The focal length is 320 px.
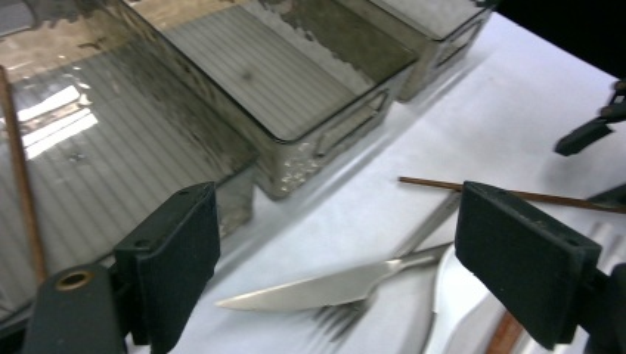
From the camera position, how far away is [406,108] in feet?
1.11

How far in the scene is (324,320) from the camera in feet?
0.70

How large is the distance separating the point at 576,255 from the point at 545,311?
1.6 cm

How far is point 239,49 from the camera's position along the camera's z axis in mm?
346

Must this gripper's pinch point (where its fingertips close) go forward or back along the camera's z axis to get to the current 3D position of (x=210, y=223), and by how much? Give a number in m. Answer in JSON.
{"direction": "back", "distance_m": 0.025}

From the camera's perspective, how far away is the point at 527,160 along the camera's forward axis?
0.33m

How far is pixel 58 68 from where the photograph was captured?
293mm

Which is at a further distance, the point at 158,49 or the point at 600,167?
the point at 600,167

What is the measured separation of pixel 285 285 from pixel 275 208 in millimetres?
67

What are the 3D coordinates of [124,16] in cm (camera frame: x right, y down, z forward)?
(-14.6, -12.5, 24.6)

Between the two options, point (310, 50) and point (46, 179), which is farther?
point (310, 50)

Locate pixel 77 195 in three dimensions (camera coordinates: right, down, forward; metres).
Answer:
(-0.171, 0.013, 0.231)

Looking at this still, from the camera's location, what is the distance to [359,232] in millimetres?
254

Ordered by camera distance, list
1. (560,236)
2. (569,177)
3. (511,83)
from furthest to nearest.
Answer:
(511,83)
(569,177)
(560,236)

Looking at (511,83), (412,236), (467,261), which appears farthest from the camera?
(511,83)

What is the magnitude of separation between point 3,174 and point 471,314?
13.97 inches

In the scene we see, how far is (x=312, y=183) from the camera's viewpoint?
27.1cm

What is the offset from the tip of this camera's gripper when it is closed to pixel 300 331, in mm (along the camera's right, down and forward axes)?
(-18, 93, 96)

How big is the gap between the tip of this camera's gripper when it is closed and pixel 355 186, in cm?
16.5

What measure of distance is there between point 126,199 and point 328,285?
6.29 inches

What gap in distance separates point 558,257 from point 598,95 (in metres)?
0.49

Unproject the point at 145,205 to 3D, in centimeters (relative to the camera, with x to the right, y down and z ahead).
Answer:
(-12.4, 2.1, 23.6)

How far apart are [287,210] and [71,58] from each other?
256mm

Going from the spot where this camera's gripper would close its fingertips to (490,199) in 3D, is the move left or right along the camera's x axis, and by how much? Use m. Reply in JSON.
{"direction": "right", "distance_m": 0.036}

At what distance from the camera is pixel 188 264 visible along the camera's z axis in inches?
3.01

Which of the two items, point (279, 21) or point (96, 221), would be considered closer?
point (96, 221)

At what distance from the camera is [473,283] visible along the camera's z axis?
23.2 centimetres
